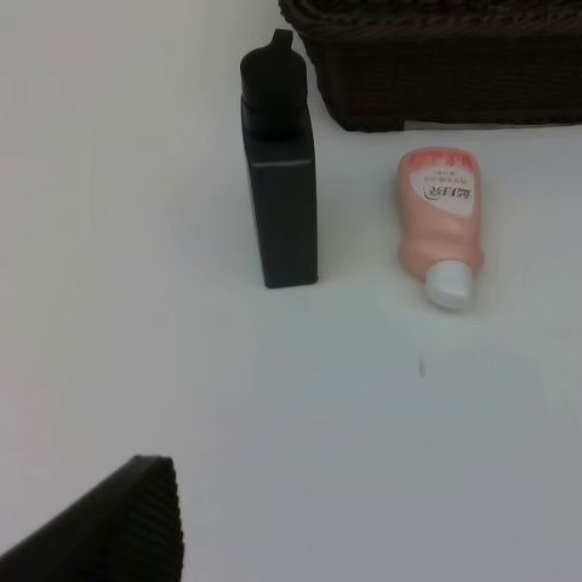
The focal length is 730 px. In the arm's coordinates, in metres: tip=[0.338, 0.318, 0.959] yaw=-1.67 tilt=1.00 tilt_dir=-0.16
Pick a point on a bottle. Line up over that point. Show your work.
Bottle: pixel (274, 109)
Spot straight below the gripper: below the picture
Error right in the picture ≈ -0.046 m
Error up in the picture ≈ 0.234 m
Picture right, in the arm's axes = (cos(yaw), sin(yaw)) = (cos(-1.67), sin(-1.67)) = (-0.099, -0.995)
Picture up, in the arm's axes = (-sin(yaw), cos(yaw)) = (0.995, -0.099)
Move = error right × picture right + error up × picture up = -0.046 × (-0.099, -0.995) + 0.234 × (0.995, -0.099) = (0.237, 0.023) m
Target = tip + move = (0.338, 0.318) + (0.237, 0.023) = (0.575, 0.341) m
Distance to move = √(0.237² + 0.023²) = 0.238 m
Lined up already (within 0.02 m)? 0.238 ≥ 0.02, so no
